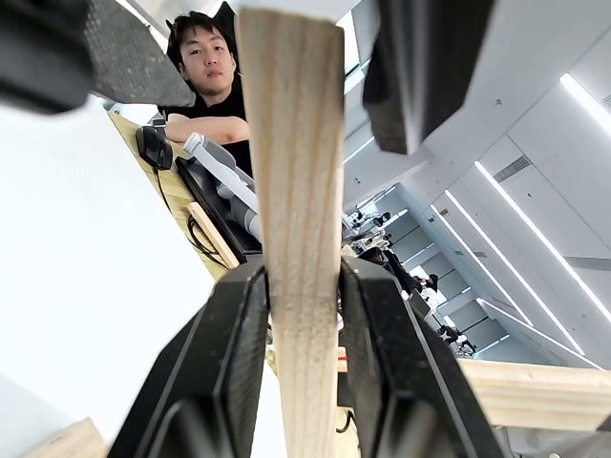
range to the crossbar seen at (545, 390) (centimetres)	12.8
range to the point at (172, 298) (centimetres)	33.2
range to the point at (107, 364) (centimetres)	22.8
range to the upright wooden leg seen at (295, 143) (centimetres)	7.3
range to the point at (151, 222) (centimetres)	38.7
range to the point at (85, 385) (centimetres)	20.6
